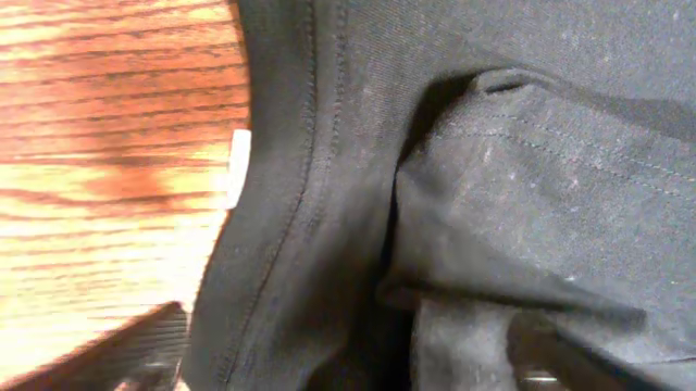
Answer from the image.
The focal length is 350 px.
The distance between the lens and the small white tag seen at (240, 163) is 11.3 cm.
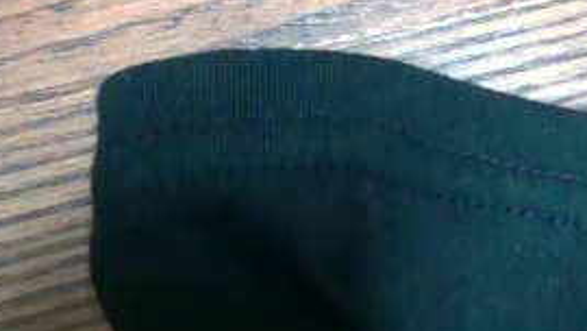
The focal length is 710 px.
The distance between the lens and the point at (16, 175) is 11.0 cm.
